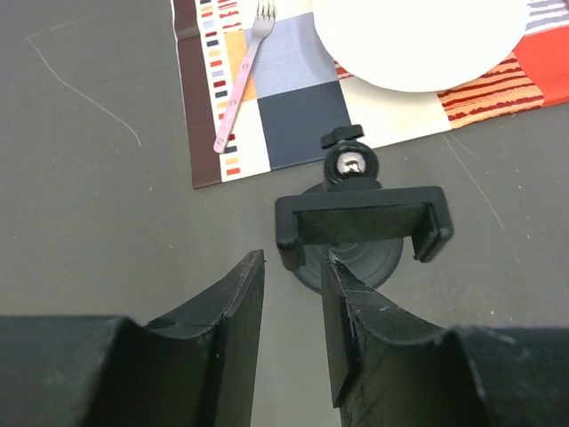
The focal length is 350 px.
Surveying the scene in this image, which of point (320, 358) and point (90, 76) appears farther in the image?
point (90, 76)

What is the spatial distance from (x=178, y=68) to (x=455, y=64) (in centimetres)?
30.1

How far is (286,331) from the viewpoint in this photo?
1.036 feet

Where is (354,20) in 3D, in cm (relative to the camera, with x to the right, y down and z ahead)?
(7.0, -20.6, 36.7)

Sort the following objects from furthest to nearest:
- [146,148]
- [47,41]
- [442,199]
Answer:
[47,41]
[146,148]
[442,199]

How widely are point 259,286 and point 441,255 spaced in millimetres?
250

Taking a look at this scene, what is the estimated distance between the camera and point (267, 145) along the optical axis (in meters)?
0.365

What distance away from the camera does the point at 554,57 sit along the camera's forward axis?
1.150 ft

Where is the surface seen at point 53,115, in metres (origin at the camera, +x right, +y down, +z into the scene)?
(-0.280, -0.118, 0.409)

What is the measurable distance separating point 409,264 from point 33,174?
16.48 inches

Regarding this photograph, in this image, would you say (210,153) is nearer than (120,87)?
Yes

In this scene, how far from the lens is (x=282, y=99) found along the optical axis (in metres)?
0.378

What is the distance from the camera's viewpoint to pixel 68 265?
35.7 cm

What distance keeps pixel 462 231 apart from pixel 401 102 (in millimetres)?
144

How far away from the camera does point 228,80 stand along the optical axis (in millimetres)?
392

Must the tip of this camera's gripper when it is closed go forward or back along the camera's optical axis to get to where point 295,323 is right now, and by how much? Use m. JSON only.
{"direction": "forward", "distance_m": 0.168}

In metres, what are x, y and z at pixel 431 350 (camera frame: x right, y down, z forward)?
(0.015, 0.015, 0.037)

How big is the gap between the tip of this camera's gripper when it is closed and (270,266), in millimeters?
187

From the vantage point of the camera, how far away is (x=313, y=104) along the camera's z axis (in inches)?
14.64

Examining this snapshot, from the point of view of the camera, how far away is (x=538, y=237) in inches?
12.29

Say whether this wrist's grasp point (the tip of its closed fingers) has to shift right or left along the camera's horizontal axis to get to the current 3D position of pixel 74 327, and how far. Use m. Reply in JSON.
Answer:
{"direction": "left", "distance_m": 0.023}

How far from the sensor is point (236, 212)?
351mm

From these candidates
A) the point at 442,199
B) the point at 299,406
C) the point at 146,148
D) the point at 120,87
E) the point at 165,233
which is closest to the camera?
the point at 442,199

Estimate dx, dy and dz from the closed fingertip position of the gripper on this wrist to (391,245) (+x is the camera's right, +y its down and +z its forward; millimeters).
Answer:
(92, 10, 165)

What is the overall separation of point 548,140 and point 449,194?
0.112 m

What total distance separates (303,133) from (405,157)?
106 mm

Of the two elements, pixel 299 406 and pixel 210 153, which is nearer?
pixel 299 406
